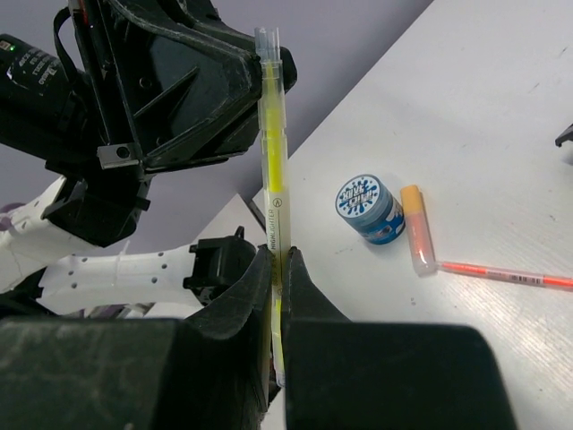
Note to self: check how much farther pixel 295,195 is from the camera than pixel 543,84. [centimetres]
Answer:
20 cm
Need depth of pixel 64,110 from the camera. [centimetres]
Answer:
22 cm
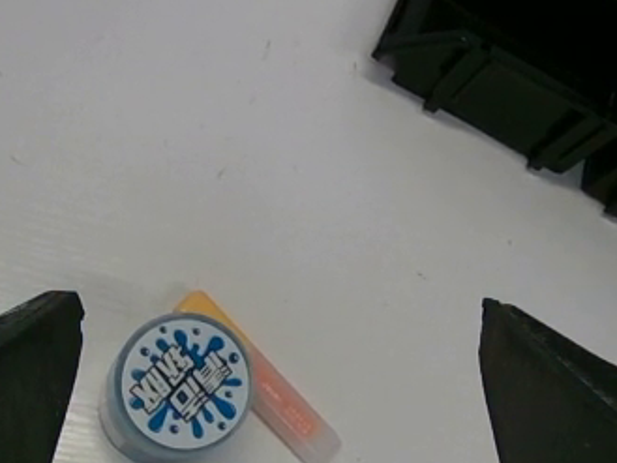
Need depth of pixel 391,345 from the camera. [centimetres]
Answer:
45 cm
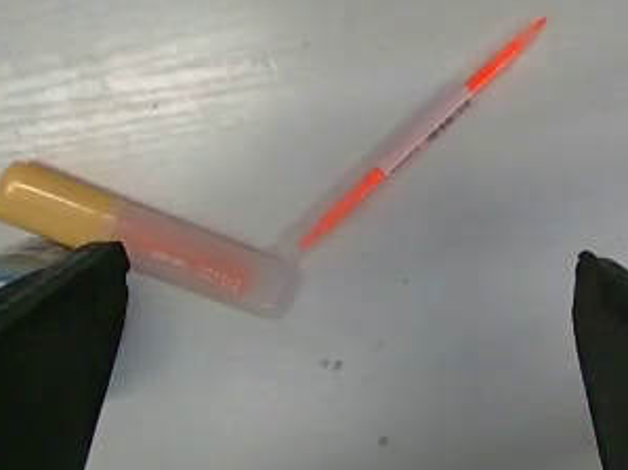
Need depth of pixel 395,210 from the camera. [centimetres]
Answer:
34 cm
